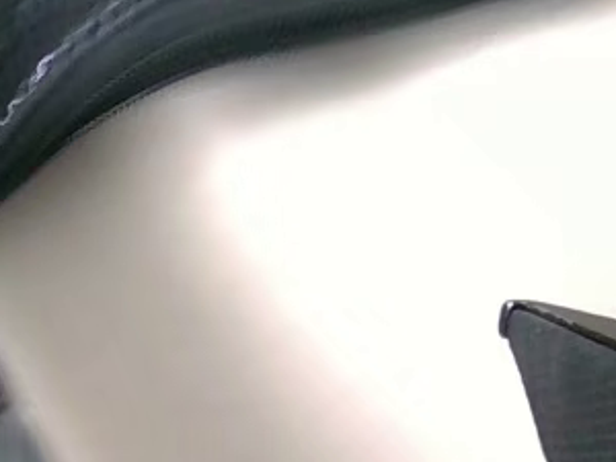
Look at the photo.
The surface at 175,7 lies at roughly 6.4 inches from the camera.
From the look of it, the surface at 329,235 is 6.8 inches from the camera.
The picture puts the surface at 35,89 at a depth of 6.6 inches.
